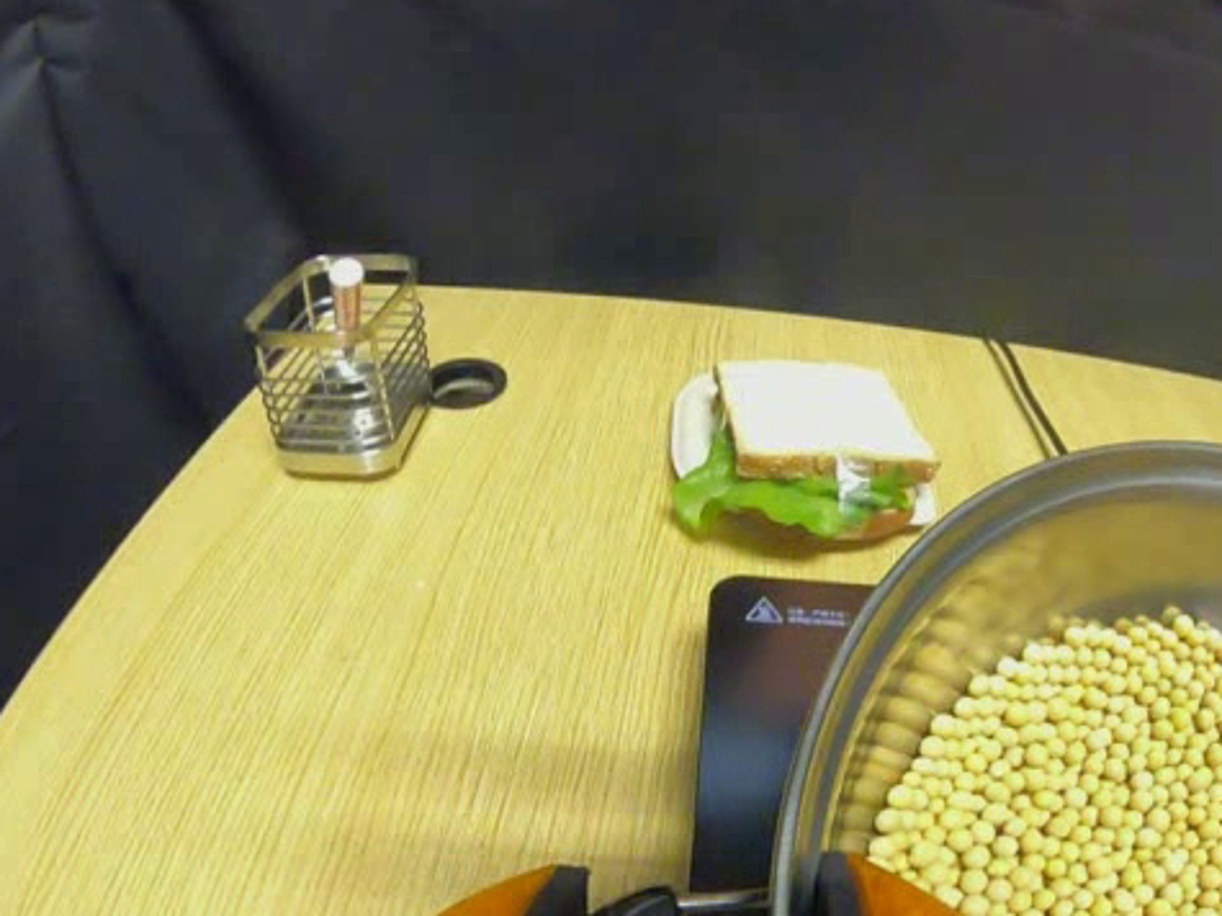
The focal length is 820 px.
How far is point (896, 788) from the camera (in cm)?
20.0
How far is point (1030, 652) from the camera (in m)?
0.235
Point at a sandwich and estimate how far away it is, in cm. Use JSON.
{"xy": [796, 448], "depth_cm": 42.5}
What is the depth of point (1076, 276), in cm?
61.6
